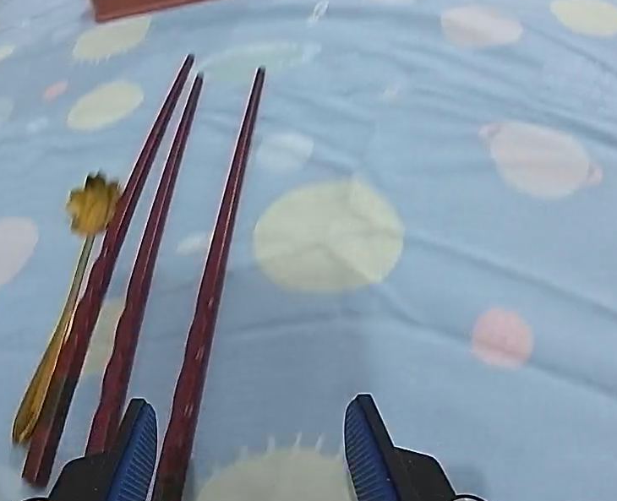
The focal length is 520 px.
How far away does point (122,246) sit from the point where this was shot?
Around 19.8cm.
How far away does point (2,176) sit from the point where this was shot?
Around 24.6cm.
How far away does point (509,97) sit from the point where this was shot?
Around 22.2cm.
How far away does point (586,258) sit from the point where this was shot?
Around 16.5cm.
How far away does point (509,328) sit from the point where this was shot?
Around 15.4cm.
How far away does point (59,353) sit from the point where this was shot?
Around 16.9cm.
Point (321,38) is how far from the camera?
Roughly 27.5cm.
